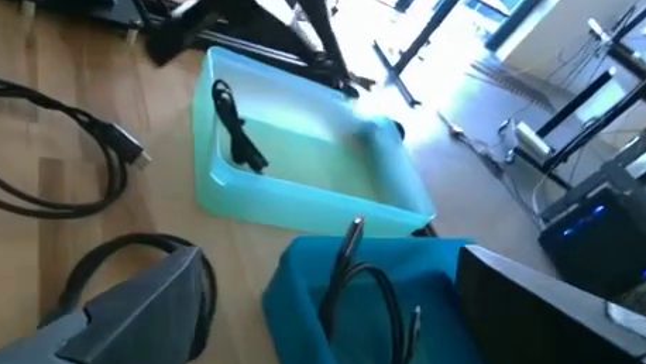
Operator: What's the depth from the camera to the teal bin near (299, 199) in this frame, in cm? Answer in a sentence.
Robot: Along the camera's viewing axis, the teal bin near (299, 199) is 43.2 centimeters out.
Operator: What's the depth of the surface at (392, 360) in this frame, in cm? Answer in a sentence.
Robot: Along the camera's viewing axis, the surface at (392, 360) is 40.2 centimeters out.
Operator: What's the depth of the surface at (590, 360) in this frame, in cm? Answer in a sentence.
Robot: Along the camera's viewing axis, the surface at (590, 360) is 6.8 centimeters out.
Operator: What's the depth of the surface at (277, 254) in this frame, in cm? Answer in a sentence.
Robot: Along the camera's viewing axis, the surface at (277, 254) is 42.9 centimeters out.
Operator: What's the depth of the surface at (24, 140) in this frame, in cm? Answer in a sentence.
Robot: Along the camera's viewing axis, the surface at (24, 140) is 35.7 centimeters out.
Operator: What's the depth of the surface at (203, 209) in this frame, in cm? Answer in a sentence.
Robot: Along the camera's viewing axis, the surface at (203, 209) is 41.6 centimeters out.
